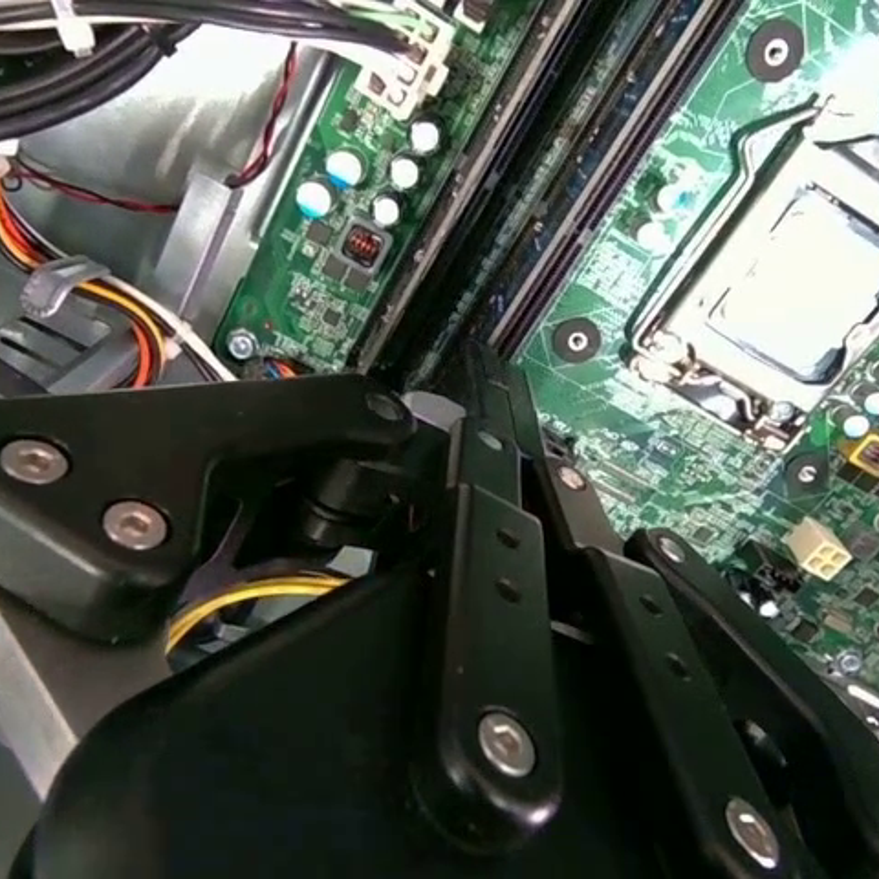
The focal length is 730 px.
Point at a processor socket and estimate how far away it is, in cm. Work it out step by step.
Position in the image: (813, 248)
Edges: (699, 225), (865, 348)
Size in pixels = √((865 - 699)² + (348 - 225)²) = 207 px
Real size ≈ 5.2 cm
Depth = focal length · real size / size in pixels = 730 · 5.2 / 207 = 18.3 cm
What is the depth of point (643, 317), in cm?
18.0
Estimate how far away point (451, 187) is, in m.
0.156
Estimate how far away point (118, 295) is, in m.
0.165
